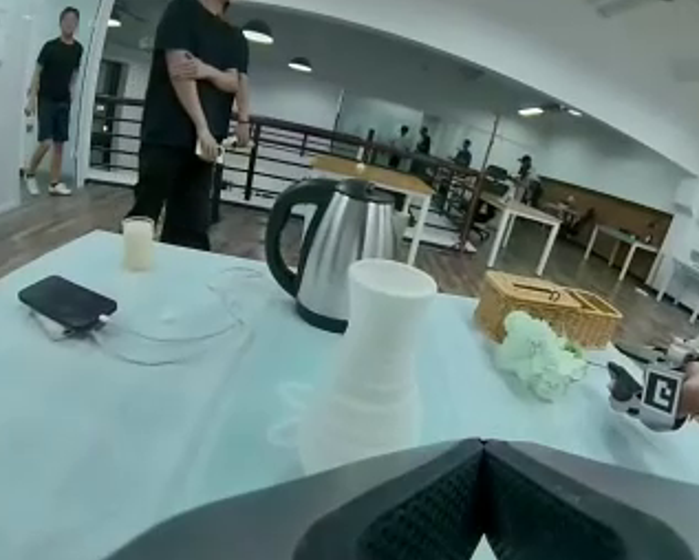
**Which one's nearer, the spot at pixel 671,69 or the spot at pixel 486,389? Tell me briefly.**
The spot at pixel 486,389, by the look of it.

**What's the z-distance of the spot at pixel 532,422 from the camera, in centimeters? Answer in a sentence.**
The spot at pixel 532,422 sits about 36 cm away.

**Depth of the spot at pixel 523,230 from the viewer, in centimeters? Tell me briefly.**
Depth: 495 cm.

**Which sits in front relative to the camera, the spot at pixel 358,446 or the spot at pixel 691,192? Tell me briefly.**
Closer: the spot at pixel 358,446

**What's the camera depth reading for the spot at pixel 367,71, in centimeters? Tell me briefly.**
Somewhere near 425 cm.

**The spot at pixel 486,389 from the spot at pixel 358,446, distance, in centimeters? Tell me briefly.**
Looks like 27 cm.

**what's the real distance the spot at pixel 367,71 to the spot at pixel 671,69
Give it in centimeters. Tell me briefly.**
Around 424 cm.

